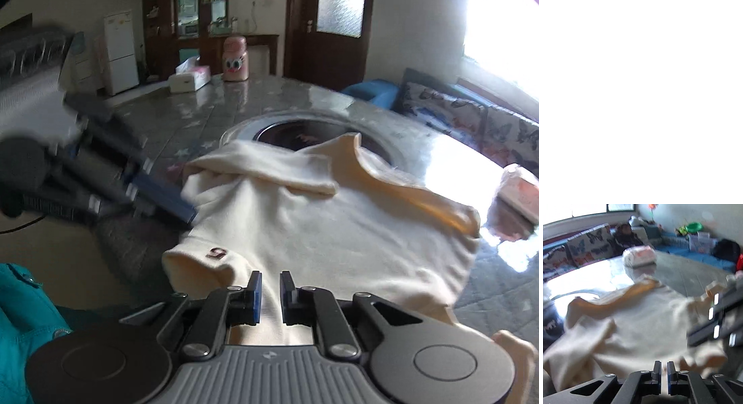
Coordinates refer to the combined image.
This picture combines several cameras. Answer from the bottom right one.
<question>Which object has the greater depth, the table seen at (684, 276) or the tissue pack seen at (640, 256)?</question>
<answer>tissue pack</answer>
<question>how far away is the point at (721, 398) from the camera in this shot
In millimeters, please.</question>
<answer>65</answer>
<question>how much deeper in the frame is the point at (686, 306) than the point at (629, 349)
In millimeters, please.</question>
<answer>80</answer>
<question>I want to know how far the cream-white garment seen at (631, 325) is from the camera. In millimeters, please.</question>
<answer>309</answer>
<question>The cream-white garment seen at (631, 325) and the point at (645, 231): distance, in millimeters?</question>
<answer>2451</answer>
